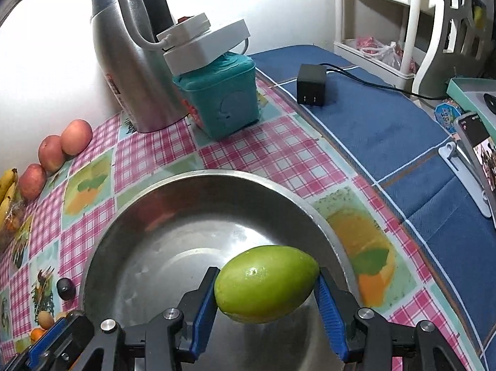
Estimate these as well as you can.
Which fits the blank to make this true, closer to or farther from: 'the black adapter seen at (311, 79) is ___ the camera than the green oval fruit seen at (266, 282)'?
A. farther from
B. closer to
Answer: A
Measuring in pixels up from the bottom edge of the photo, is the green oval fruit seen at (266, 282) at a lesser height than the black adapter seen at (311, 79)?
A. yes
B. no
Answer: A
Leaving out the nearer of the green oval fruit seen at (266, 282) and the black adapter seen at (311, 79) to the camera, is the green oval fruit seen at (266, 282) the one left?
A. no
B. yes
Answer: A
